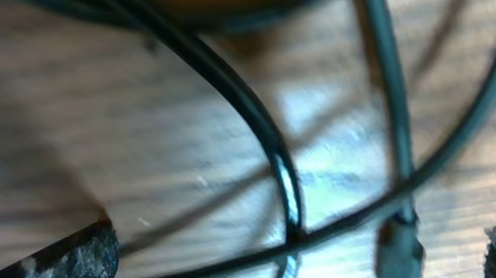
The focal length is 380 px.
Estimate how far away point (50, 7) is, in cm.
6.6
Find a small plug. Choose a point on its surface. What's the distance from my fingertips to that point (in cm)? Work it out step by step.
Where the fingertips would meet: at (301, 246), depth: about 9.5 cm
Small plug: at (399, 246), depth: about 11.2 cm
Forward = object depth - fingertip depth = 11.2 - 9.5 = 1.7 cm
Right of the fingertips: about 2.9 cm
Down from the fingertips: about 0.6 cm
Straight-line distance = sqrt(forward^2 + right^2 + down^2) = sqrt(1.7^2 + 2.9^2 + 0.6^2) = 3.4 cm
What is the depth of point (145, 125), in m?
0.081
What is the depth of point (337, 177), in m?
0.096
